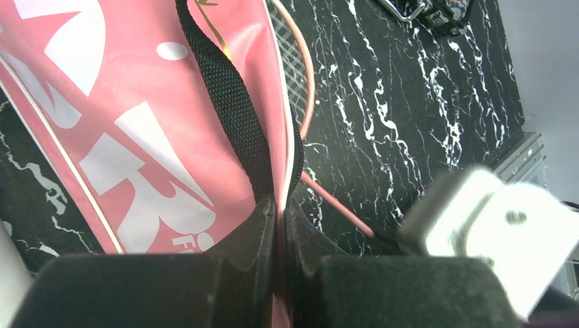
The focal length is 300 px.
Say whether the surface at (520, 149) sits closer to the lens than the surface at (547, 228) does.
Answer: No
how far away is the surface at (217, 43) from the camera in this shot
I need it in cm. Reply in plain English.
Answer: Approximately 16.6 cm.
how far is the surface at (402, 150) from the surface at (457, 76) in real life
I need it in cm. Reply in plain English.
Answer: It's about 20.1 cm.
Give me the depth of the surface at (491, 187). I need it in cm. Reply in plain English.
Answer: The surface at (491, 187) sits about 10.7 cm away.
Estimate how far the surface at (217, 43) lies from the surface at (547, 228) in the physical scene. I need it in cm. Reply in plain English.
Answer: Roughly 17.2 cm in a straight line.
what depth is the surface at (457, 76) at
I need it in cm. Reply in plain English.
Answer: About 54.2 cm from the camera.
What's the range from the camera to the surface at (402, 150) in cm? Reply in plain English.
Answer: Approximately 48.0 cm.
